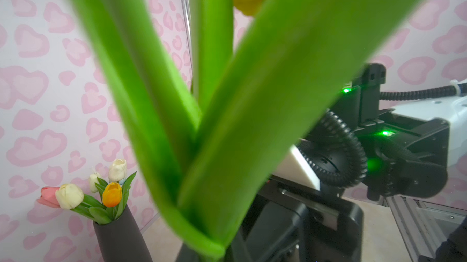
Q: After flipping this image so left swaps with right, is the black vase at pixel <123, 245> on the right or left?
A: right
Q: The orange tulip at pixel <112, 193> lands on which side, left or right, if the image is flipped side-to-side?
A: right
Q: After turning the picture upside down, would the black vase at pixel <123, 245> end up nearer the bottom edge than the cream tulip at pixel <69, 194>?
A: no
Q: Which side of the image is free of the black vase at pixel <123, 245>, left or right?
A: right
